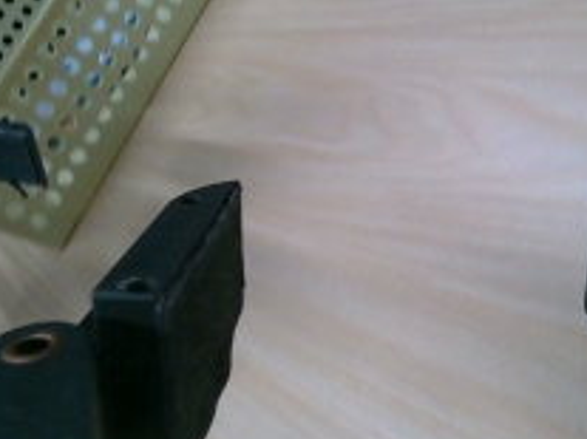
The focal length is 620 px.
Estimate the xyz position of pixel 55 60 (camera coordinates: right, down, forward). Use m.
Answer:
(-0.137, -0.092, 0.366)

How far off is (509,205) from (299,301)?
3.45 inches

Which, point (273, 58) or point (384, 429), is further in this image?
point (273, 58)

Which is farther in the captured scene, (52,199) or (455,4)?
(52,199)

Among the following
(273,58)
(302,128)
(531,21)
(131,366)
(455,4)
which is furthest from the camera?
(273,58)

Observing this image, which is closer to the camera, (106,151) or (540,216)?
(540,216)

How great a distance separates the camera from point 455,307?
0.185 metres

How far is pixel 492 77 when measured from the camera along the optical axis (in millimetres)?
210

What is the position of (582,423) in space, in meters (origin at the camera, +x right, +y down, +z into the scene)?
(0.070, 0.050, 0.146)

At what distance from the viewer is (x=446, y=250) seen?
0.641 ft

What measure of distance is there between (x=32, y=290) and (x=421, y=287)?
29.9 cm

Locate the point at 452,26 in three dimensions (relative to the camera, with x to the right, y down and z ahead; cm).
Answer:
(6.3, -7.7, 23.5)

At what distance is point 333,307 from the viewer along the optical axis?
0.724 ft

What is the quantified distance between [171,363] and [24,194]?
13.36 inches

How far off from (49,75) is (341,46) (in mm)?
183

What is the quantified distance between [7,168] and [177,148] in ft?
0.387

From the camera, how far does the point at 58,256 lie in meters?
0.408

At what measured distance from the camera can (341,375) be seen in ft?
0.674

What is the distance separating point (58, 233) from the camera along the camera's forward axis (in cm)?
39.6

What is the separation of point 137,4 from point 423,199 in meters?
0.260

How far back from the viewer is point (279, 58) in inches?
12.54

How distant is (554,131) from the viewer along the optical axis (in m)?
0.183

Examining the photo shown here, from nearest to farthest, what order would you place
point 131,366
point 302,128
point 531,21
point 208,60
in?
point 131,366
point 531,21
point 302,128
point 208,60
